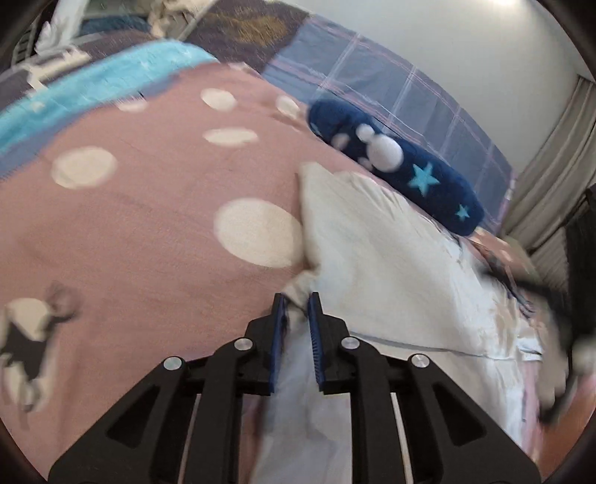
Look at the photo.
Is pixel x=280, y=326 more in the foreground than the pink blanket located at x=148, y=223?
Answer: Yes.
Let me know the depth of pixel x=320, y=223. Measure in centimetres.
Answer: Around 18.2cm.
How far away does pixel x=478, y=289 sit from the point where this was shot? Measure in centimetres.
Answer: Estimated at 27.8cm.
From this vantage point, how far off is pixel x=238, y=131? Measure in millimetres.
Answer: 285mm.
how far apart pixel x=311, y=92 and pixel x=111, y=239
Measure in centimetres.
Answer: Roughly 86.7cm in a straight line.
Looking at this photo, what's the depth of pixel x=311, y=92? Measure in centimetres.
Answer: It's roughly 74.0cm from the lens.
